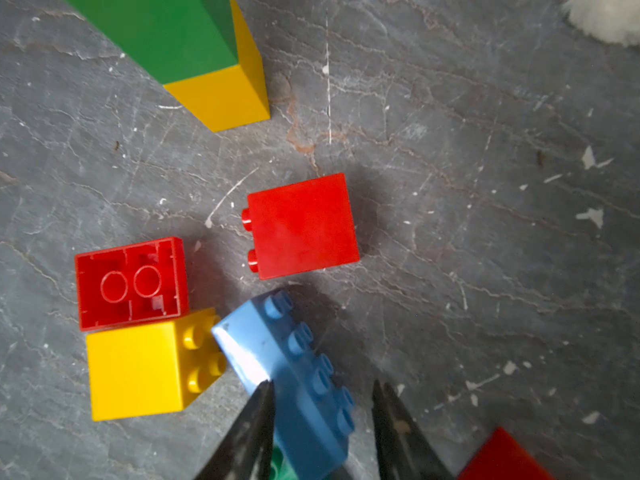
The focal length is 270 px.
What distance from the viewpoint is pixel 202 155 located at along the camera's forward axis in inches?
5.57

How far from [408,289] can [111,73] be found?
191mm

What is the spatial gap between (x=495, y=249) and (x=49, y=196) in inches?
9.20

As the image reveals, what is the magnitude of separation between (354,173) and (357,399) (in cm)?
10.0

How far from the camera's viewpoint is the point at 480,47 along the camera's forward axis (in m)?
0.126

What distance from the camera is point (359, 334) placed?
0.126m

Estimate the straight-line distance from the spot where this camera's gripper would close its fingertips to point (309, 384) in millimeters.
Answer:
9

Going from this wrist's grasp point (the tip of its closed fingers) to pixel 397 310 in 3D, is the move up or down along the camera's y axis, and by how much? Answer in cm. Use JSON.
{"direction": "up", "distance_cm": 2.0}

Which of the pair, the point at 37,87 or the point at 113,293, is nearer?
the point at 113,293

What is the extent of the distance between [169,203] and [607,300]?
20.9 cm

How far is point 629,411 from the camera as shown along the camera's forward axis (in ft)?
0.359

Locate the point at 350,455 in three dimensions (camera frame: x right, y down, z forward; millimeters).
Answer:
(14, 93, 123)

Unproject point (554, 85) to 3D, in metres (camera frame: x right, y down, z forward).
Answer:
(0.108, -0.066, 0.120)

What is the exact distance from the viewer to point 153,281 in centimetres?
12.2

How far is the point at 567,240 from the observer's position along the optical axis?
116 millimetres

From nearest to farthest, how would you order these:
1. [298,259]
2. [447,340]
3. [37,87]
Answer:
1. [298,259]
2. [447,340]
3. [37,87]

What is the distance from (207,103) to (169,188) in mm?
49

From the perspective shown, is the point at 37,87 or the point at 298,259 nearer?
the point at 298,259

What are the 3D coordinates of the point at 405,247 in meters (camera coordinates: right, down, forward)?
(0.040, 0.004, 0.125)

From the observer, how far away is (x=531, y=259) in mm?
118

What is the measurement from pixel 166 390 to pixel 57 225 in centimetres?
11.4

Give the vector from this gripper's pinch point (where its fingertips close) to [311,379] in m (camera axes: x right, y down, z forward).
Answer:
(-0.007, -0.002, 0.007)

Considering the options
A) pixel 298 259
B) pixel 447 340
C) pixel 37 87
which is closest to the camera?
pixel 298 259

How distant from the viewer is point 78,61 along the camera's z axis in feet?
0.508

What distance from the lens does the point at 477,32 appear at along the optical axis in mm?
126

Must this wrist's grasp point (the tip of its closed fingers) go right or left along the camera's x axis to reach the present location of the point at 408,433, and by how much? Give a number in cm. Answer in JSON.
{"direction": "right", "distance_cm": 2.1}

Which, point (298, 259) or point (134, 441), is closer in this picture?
point (298, 259)
